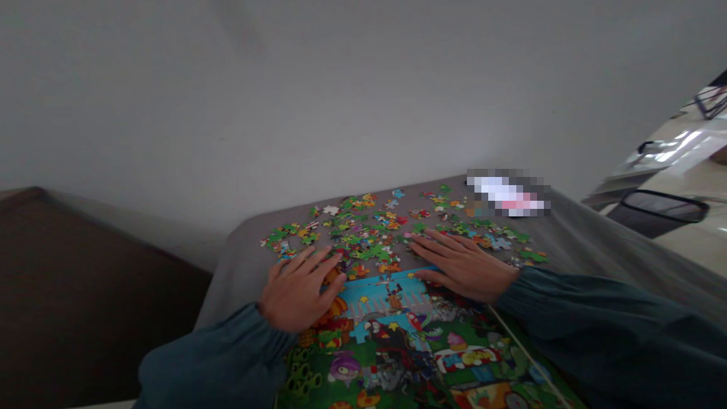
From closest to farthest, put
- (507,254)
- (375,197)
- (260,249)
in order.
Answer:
(507,254), (260,249), (375,197)

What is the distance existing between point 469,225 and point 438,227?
0.056 metres

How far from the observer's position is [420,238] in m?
0.356

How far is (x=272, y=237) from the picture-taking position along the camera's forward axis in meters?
0.400

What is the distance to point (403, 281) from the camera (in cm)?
30.0

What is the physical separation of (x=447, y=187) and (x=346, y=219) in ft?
0.855

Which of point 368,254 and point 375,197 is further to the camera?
point 375,197

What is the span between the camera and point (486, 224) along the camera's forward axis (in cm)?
37.7

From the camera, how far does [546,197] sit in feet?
1.319

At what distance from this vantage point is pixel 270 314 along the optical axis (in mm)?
209

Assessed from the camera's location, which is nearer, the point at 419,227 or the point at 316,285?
the point at 316,285

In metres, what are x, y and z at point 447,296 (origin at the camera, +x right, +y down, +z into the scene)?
(0.118, 0.171, 0.276)

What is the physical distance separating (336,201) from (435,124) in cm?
93.7

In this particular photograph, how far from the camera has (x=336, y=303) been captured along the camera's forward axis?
0.916ft

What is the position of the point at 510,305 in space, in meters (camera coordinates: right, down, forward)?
(0.157, 0.143, 0.212)

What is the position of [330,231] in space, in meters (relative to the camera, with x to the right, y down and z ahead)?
(-0.068, 0.074, 0.402)

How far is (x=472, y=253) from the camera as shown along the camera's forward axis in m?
0.283

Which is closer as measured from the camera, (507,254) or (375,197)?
(507,254)

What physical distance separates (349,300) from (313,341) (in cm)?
7.5

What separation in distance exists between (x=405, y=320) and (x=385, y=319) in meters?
0.026

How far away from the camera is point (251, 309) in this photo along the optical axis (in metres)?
0.214

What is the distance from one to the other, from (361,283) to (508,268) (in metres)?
0.198

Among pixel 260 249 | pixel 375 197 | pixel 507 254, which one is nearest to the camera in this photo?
pixel 507 254
